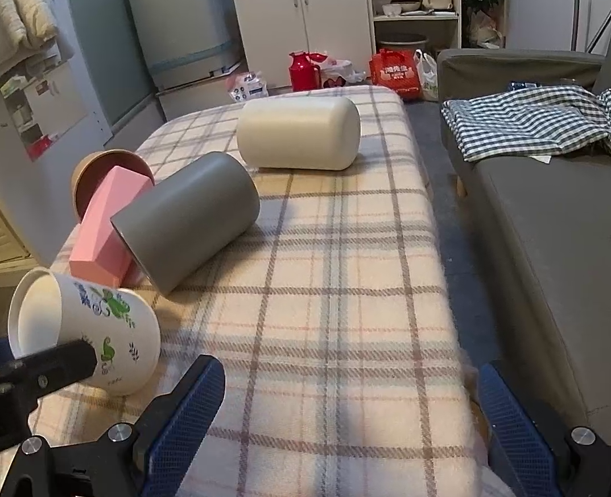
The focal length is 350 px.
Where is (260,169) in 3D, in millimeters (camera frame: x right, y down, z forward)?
(-48, -82, 358)

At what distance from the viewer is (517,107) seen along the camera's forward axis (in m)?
0.722

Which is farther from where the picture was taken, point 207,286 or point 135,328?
point 207,286

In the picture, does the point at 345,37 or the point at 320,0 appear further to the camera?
the point at 345,37

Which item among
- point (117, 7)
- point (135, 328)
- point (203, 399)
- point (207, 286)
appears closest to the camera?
point (203, 399)

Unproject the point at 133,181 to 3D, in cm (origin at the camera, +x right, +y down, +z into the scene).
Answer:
(-15.6, -6.0, 28.4)

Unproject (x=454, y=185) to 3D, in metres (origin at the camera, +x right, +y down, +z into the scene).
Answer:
(0.476, -0.208, 1.052)

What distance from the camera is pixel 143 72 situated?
5.679 ft

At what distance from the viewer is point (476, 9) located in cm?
151.2

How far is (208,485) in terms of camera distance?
0.484 feet

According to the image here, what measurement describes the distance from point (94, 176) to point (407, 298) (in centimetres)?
29.2

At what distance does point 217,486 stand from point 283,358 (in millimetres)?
84

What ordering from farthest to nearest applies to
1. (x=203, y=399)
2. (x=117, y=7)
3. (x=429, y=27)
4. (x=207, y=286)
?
(x=429, y=27) > (x=117, y=7) > (x=207, y=286) > (x=203, y=399)

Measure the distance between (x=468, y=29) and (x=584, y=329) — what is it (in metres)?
2.031

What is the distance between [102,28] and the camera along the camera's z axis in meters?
1.322

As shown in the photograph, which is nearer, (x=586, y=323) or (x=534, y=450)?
(x=534, y=450)

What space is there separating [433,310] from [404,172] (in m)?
0.151

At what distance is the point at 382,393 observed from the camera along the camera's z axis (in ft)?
0.550

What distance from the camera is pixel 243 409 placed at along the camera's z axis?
6.97 inches

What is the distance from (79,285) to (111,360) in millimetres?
43

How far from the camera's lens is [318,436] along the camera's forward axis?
158mm

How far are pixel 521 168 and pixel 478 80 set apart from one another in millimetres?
410

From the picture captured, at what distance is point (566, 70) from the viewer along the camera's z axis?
2.427ft
